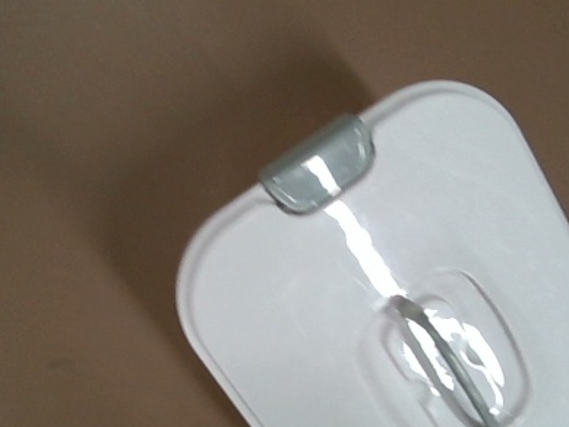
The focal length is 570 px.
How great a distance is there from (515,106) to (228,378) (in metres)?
0.359

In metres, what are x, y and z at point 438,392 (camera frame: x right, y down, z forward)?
(0.099, 0.116, 0.355)

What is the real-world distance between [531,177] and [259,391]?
0.211m

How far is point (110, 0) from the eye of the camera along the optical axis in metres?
0.442

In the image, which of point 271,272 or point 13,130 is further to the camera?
point 13,130

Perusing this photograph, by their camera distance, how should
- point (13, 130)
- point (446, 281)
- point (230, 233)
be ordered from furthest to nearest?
point (13, 130), point (446, 281), point (230, 233)

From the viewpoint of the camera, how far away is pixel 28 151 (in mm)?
441

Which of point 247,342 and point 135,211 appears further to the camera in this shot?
point 135,211

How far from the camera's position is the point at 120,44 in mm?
446

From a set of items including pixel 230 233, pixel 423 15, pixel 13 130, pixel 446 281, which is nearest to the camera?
pixel 230 233

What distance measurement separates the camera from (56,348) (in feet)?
1.500

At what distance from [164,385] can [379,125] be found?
0.958 feet

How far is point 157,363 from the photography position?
0.474 m

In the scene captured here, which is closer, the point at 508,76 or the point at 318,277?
the point at 318,277

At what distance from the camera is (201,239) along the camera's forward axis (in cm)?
32.3

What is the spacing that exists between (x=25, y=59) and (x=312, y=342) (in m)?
0.301

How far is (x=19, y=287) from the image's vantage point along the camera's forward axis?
1.470ft

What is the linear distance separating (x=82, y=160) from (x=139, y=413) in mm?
216

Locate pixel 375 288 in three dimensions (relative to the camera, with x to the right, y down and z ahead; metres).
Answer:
(0.055, 0.046, 0.339)

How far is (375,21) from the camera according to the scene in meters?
0.481

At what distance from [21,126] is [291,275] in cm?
25.3

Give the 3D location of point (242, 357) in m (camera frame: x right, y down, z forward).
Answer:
(-0.025, 0.085, 0.327)

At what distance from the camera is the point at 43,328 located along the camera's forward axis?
0.454 m
